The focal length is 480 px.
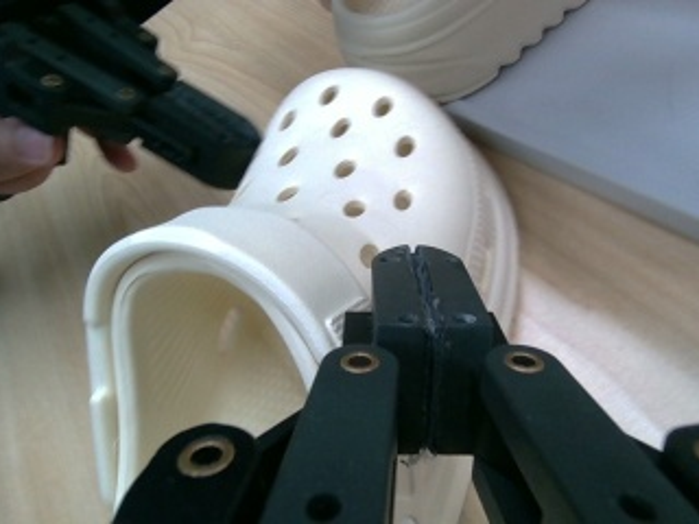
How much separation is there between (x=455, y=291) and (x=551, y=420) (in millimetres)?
34

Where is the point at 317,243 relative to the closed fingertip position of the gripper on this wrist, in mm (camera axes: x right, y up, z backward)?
(-22, 11, 0)

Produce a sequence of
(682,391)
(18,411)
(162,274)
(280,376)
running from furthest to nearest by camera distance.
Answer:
(18,411) → (280,376) → (682,391) → (162,274)

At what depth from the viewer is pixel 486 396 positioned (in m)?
0.071

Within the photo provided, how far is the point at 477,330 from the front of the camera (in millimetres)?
77

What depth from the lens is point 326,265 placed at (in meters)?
0.107

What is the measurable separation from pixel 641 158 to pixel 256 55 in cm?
27.1

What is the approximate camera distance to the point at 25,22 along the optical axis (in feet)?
0.584

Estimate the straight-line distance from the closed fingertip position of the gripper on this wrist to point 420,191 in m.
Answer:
0.045

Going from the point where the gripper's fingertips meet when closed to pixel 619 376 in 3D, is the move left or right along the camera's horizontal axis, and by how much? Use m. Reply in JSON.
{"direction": "right", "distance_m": 0.076}

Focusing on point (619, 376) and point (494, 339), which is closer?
point (494, 339)

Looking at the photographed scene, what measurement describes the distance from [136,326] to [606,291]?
160 millimetres

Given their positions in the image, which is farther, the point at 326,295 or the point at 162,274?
the point at 162,274

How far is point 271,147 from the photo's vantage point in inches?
7.04

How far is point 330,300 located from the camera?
99 mm

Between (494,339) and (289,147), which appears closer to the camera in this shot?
(494,339)

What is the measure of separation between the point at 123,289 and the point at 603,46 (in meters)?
0.229

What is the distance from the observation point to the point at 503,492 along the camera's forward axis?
0.226ft

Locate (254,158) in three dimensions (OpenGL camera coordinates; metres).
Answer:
(-0.036, 0.040, -0.185)

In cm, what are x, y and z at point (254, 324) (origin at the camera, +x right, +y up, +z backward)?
(-3.6, -2.4, -18.5)

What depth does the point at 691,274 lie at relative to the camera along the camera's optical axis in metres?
0.161

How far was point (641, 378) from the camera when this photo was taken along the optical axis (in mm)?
151

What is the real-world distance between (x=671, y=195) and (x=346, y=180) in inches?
4.72

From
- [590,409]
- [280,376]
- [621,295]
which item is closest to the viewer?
[590,409]

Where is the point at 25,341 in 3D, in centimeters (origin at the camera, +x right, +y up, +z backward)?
(-18.6, -4.6, -28.2)

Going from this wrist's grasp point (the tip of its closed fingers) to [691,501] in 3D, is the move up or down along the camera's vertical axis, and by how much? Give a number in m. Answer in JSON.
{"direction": "down", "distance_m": 0.021}

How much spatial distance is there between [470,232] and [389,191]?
0.097 ft
